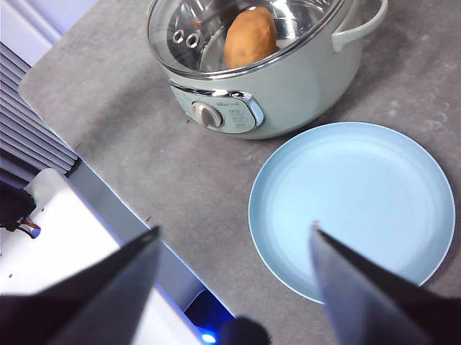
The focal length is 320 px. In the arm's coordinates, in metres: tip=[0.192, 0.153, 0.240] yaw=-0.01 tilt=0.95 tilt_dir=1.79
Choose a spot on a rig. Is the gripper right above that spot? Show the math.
Rig: at (87, 238)
Spot straight below the gripper: (304, 314)
Offset right in the image ≈ -0.294 m
Offset up in the image ≈ 0.109 m
Image right, in the arm's axes = (cos(yaw), sin(yaw)) = (cos(-0.01), sin(-0.01)) = (1.000, -0.010)
Image up, in the arm's axes = (-sin(yaw), cos(yaw)) = (0.010, 1.000)
Move = offset right · image right + offset up · image up = -0.294 · (1.000, -0.010) + 0.109 · (0.010, 1.000) = (-0.293, 0.112) m
New position = tip + move = (0.192, 0.153) + (-0.293, 0.112) = (-0.101, 0.265) m
Length of the move = √((-0.293)² + 0.112²) = 0.314 m
Lined up (within 0.02 m)? 0.314 ≥ 0.02, so no
